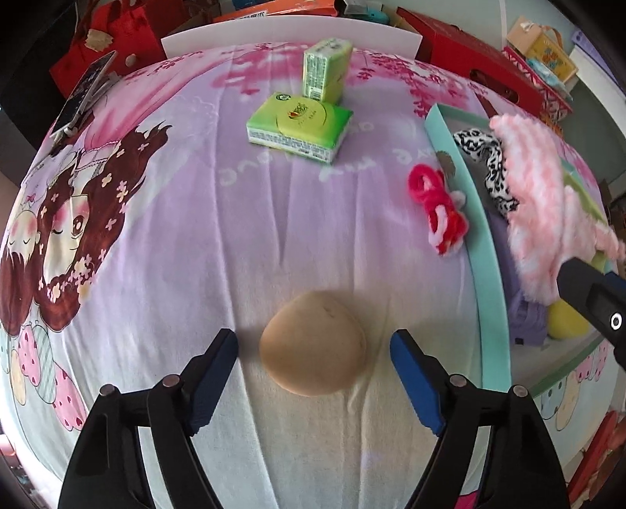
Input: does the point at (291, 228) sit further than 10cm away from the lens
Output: Yes
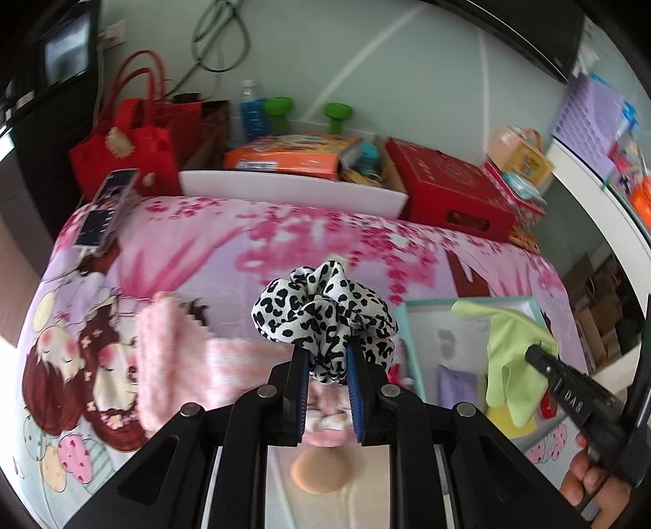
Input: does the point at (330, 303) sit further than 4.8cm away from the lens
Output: Yes
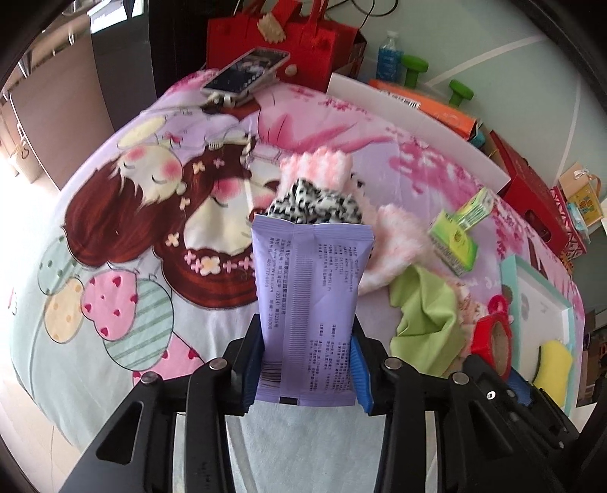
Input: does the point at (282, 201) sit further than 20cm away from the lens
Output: No
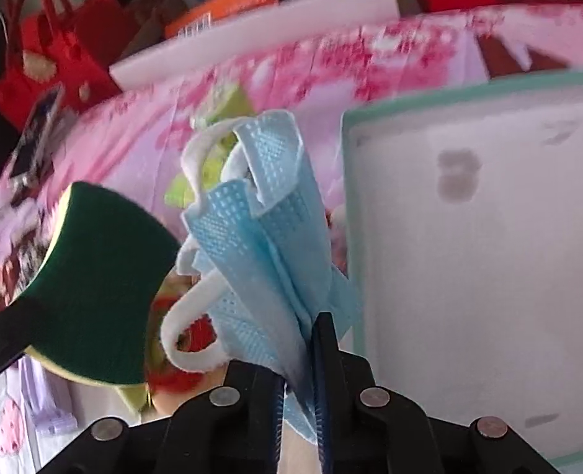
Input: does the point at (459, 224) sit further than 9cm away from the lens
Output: Yes
